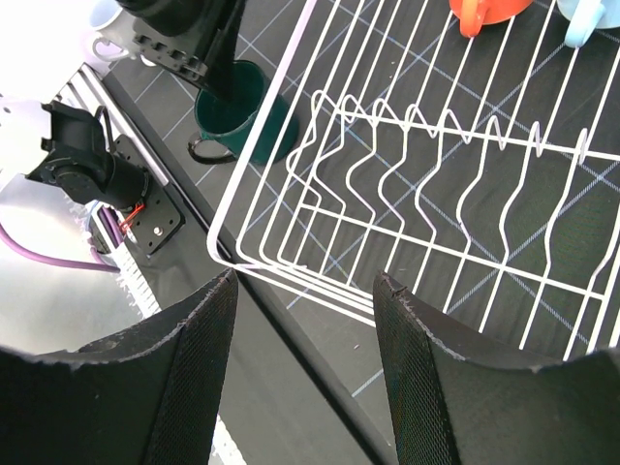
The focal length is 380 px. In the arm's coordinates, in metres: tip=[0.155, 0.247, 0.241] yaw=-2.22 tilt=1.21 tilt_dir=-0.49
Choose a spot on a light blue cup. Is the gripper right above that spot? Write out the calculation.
Light blue cup: pixel (588, 15)
Going straight down, the gripper lands at: (406, 320)
Error right in the image ≈ 0.165 m
Error up in the image ≈ 0.217 m
Image right, in the arm's axes = (cos(yaw), sin(yaw)) = (cos(-2.22), sin(-2.22)) = (-0.605, -0.797)
Image up, in the arm's axes = (-sin(yaw), cos(yaw)) = (0.797, -0.605)
Move = error right * image right + error up * image up = 0.165 * (-0.605, -0.797) + 0.217 * (0.797, -0.605) = (0.073, -0.263) m
Goal = tip + move = (0.155, 0.247) + (0.073, -0.263) = (0.228, -0.016) m
Length of the move = sqrt(0.073^2 + (-0.263)^2) = 0.273 m
Lined up (within 0.02 m)? 0.273 >= 0.02, so no
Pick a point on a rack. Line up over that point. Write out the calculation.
Rack: pixel (461, 179)
Going straight down, the gripper lands at: (406, 320)
Error right in the image ≈ 0.061 m
Error up in the image ≈ 0.129 m
Image right, in the arm's axes = (cos(yaw), sin(yaw)) = (cos(-2.22), sin(-2.22)) = (-0.605, -0.797)
Image up, in the arm's axes = (-sin(yaw), cos(yaw)) = (0.797, -0.605)
Move = error right * image right + error up * image up = 0.061 * (-0.605, -0.797) + 0.129 * (0.797, -0.605) = (0.066, -0.127) m
Goal = tip + move = (0.155, 0.247) + (0.066, -0.127) = (0.221, 0.120) m
Length of the move = sqrt(0.066^2 + (-0.127)^2) = 0.143 m
Already lined up (within 0.02 m)? 0.143 >= 0.02, so no
